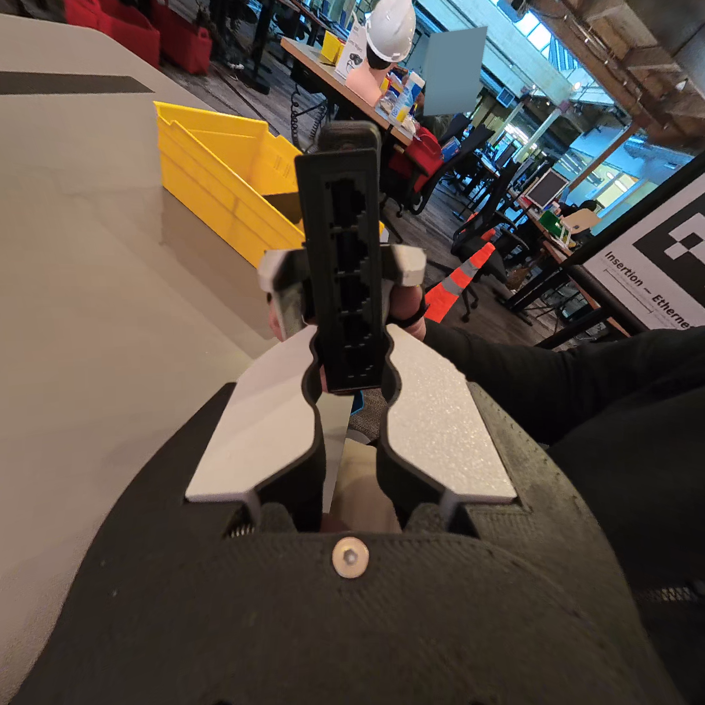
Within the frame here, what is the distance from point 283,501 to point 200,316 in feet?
1.05

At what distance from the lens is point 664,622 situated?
0.542 ft

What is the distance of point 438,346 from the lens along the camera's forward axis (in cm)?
30.7

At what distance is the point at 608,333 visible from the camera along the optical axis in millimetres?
2184

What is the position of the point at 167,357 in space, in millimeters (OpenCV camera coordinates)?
(-181, 5, 289)

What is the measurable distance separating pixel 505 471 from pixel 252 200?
40.3 cm

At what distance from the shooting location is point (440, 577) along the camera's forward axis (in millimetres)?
47

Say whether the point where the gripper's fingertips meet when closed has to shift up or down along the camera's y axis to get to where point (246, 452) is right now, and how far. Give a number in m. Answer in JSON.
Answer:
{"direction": "down", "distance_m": 0.034}

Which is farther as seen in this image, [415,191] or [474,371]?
[415,191]

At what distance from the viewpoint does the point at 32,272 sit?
0.27 metres

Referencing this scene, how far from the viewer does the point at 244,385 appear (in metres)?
0.09

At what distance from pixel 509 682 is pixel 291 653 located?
0.03 m

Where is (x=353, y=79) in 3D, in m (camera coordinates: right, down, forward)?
(0.006, -1.338, 1.452)

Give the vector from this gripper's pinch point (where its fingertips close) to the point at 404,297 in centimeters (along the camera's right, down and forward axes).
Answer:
(2.8, -1.9, 1.4)

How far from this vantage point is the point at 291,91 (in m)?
4.07

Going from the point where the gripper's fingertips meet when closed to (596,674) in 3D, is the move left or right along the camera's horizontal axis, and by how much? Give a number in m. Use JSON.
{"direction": "right", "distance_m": 0.031}

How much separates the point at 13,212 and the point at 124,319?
0.16 m

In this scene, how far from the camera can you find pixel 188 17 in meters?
3.11

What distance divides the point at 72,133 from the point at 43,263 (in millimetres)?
263

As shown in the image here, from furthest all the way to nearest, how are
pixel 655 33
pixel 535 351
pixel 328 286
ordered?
pixel 655 33 > pixel 535 351 > pixel 328 286

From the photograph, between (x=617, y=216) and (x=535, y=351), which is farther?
(x=617, y=216)

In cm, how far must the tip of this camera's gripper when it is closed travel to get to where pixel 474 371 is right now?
23.2

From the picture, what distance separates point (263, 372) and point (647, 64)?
7.17 meters

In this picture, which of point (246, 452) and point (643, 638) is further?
point (246, 452)

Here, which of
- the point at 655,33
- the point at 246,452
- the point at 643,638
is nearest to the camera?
the point at 643,638

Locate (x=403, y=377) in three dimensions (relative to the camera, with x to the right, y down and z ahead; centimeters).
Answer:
(1.6, 0.8, 9.5)

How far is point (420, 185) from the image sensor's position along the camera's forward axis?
2115 millimetres
